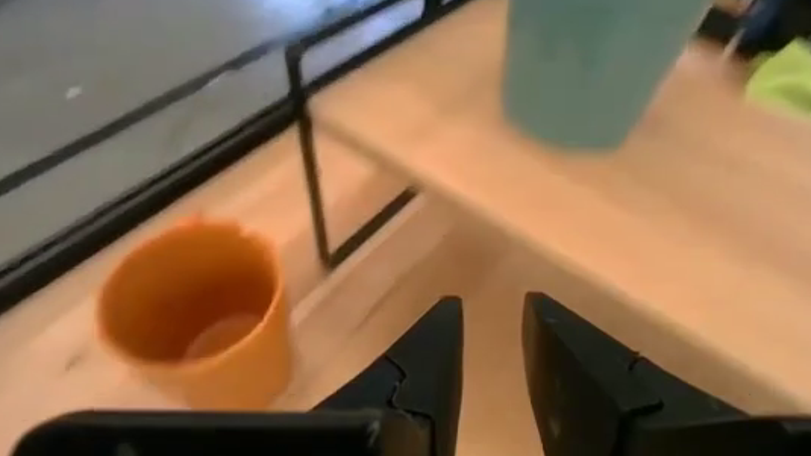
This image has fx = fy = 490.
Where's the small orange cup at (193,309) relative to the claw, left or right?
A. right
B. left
B. left
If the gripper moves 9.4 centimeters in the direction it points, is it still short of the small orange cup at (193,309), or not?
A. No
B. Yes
B. Yes
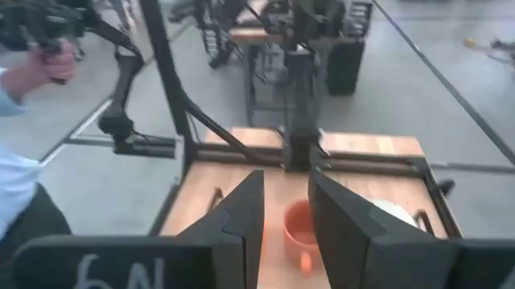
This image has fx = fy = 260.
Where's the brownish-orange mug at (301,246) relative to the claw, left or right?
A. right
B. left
A. right
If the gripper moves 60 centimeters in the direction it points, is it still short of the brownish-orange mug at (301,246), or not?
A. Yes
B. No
B. No
